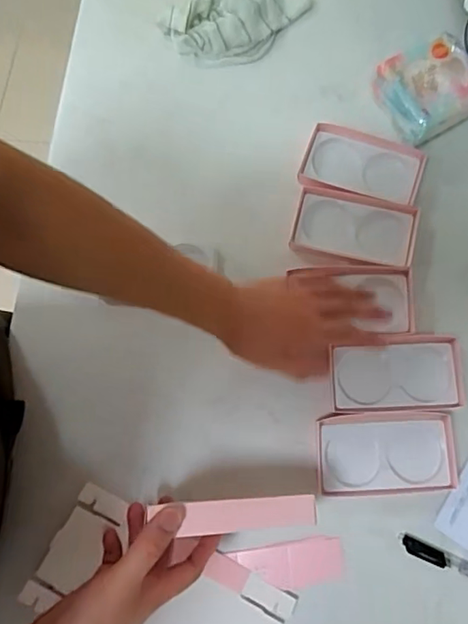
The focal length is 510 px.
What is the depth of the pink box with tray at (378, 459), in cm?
55.2
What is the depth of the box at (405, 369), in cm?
57.2
